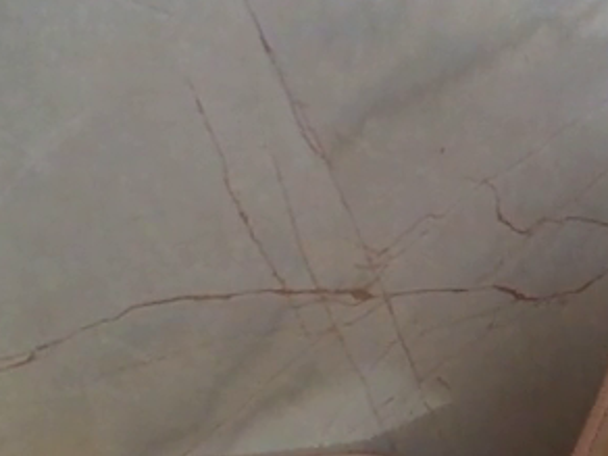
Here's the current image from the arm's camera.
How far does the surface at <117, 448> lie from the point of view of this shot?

8.6 centimetres

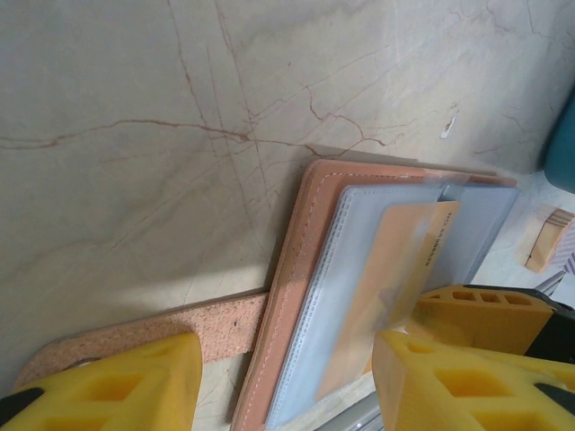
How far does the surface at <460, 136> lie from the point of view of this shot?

13.9 centimetres

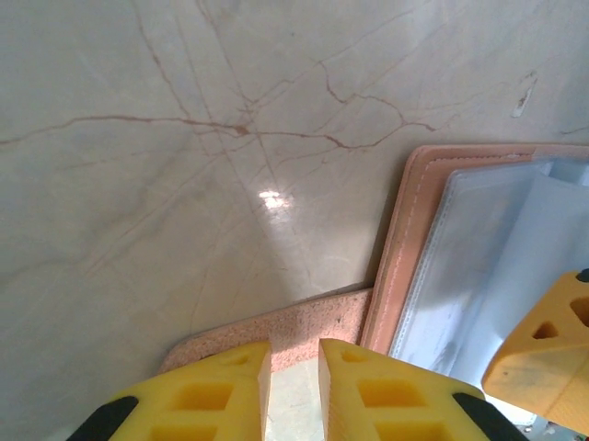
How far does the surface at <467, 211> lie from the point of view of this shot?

10.2 centimetres

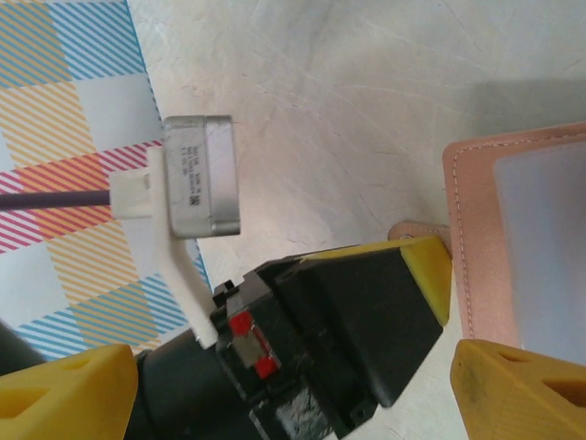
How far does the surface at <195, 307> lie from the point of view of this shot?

12.1 centimetres

